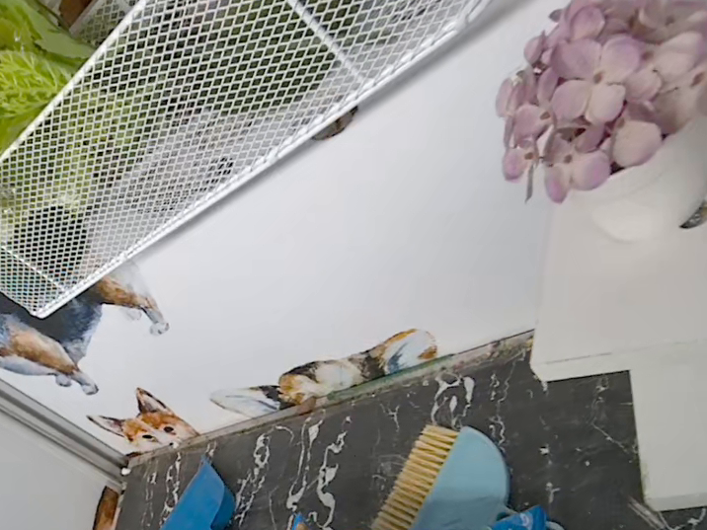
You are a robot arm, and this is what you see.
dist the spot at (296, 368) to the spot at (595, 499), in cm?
34.6 cm

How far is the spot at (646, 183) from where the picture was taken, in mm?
383 mm

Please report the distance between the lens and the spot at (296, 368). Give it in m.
0.763 m

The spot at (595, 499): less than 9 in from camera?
No

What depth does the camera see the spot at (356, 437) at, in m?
0.695 m

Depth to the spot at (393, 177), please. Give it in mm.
569 mm

